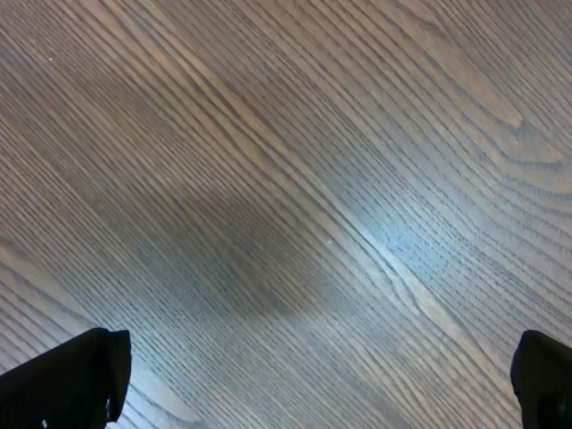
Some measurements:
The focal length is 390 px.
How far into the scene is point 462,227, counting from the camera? 245 mm
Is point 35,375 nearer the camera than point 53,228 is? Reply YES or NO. YES
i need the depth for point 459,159 245 mm
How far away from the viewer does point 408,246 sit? 245 mm
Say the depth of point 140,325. 246 mm
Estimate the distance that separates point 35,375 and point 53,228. 200 mm
